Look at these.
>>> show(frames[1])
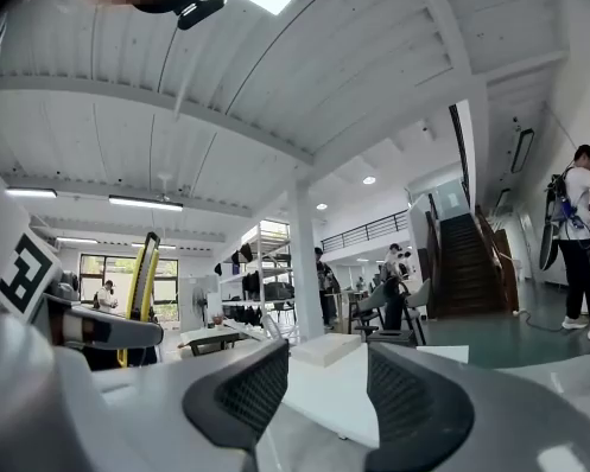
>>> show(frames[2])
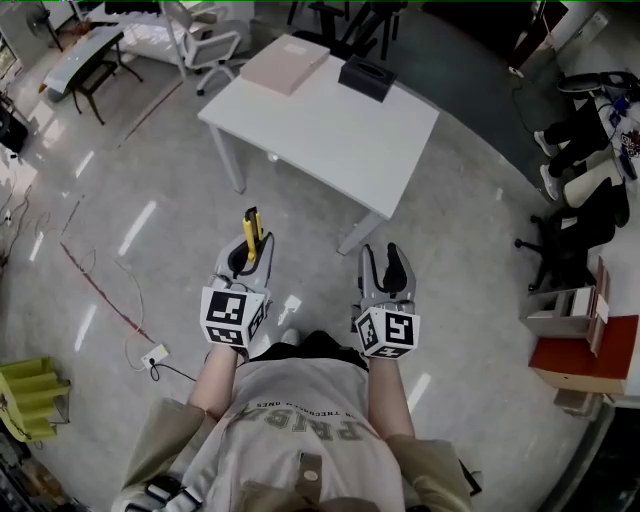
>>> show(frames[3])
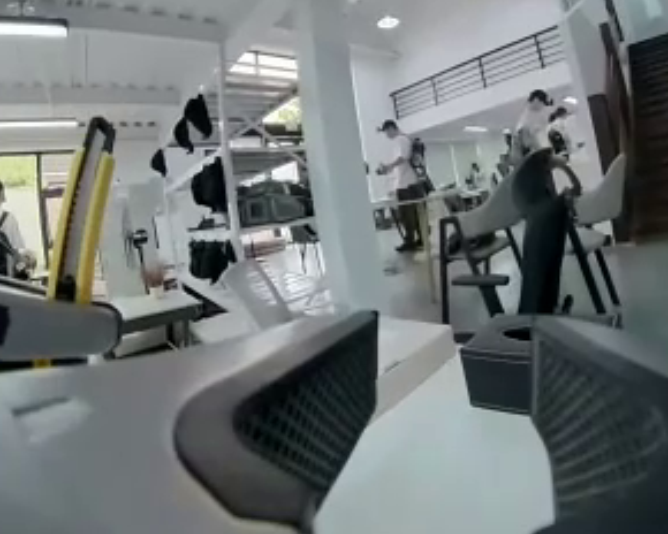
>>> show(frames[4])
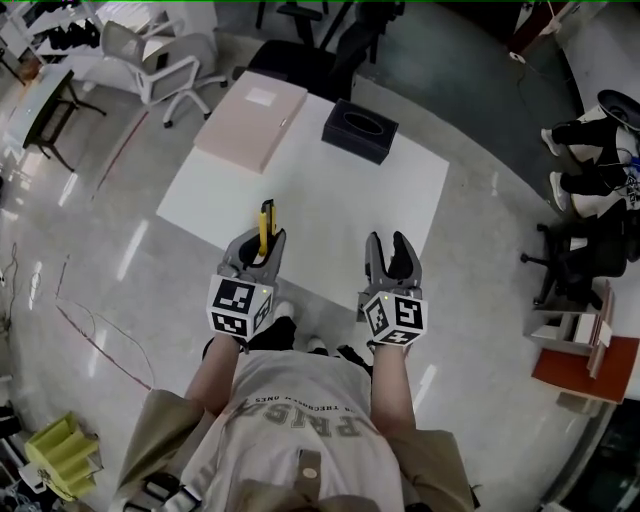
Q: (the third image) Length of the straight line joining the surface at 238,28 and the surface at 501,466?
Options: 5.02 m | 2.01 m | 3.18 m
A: 3.18 m
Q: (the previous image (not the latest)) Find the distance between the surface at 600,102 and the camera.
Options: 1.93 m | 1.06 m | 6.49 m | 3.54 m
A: 1.93 m
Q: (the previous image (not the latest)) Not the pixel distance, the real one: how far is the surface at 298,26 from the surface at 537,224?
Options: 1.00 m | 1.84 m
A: 1.84 m
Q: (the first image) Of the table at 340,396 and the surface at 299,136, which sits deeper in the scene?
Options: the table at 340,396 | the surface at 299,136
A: the surface at 299,136
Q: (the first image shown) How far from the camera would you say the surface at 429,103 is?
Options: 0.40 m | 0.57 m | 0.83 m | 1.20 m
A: 1.20 m
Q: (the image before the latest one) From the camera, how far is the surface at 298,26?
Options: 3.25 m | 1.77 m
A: 1.77 m
